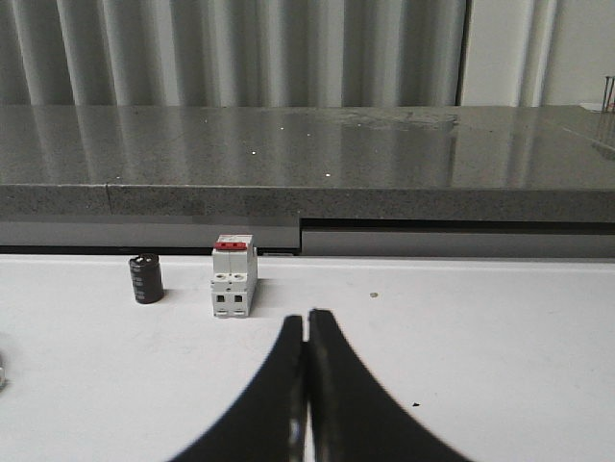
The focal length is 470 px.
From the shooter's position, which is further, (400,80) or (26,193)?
(400,80)

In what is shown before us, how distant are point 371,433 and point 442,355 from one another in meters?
0.384

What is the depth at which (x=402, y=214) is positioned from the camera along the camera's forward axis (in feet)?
1.836

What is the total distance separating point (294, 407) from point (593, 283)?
56.8 cm

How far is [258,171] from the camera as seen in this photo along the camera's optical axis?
609 mm

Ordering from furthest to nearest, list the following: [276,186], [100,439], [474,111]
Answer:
1. [474,111]
2. [276,186]
3. [100,439]

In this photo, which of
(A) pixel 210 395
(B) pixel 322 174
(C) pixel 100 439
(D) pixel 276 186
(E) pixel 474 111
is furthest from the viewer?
(E) pixel 474 111

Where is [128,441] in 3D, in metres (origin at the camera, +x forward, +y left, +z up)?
(0.338, 0.125, -0.157)

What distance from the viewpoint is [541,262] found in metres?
0.584

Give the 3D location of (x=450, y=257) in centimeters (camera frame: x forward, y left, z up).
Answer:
(59.6, -18.3, -4.7)

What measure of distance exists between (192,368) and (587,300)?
410 millimetres

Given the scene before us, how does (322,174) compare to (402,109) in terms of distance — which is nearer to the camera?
(322,174)

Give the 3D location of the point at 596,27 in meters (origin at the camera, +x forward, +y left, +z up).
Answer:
(1.000, -0.613, 0.403)

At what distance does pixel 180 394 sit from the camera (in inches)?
14.98

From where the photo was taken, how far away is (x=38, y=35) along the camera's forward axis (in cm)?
106.9

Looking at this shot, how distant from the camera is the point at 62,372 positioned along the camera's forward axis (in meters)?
0.404

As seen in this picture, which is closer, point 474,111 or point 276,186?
point 276,186

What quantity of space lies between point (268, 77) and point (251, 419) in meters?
1.060

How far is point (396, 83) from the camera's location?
103.2cm

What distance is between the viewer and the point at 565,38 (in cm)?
100.7

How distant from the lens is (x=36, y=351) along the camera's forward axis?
0.430 metres

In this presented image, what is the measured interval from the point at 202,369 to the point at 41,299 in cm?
22.1

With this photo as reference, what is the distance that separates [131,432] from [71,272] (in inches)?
11.01
